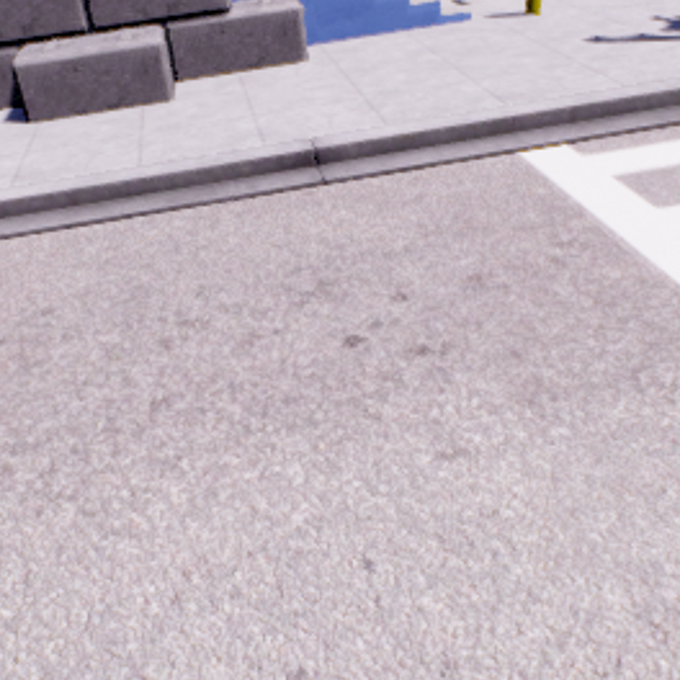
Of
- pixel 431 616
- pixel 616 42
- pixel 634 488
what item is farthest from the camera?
pixel 616 42

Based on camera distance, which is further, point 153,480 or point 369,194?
point 369,194

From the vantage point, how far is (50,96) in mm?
10445

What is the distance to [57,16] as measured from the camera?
10.9 meters

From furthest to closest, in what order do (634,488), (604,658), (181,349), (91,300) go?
(91,300) > (181,349) > (634,488) > (604,658)

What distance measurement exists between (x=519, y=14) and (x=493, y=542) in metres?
11.0

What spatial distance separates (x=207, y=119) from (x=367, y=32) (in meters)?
4.16

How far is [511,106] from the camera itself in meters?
9.06

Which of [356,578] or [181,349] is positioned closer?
[356,578]

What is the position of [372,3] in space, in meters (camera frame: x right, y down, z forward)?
(0.48, -5.25, 12.60)

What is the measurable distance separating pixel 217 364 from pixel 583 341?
249cm

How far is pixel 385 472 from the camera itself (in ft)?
15.4

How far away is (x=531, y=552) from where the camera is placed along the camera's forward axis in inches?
163

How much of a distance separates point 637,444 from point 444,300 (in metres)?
1.96

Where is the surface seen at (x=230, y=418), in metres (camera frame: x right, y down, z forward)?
(-0.71, 0.49, 5.23)

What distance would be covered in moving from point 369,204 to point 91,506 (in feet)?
14.1

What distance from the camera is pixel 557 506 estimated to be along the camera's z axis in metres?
4.37

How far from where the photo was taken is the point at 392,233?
7.31 meters

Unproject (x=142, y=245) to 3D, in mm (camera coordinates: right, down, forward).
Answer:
(-1860, -896, 7586)

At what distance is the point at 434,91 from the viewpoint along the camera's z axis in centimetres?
994

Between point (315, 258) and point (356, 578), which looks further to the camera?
point (315, 258)

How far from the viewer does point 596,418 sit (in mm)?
4938

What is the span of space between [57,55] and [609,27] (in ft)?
25.1
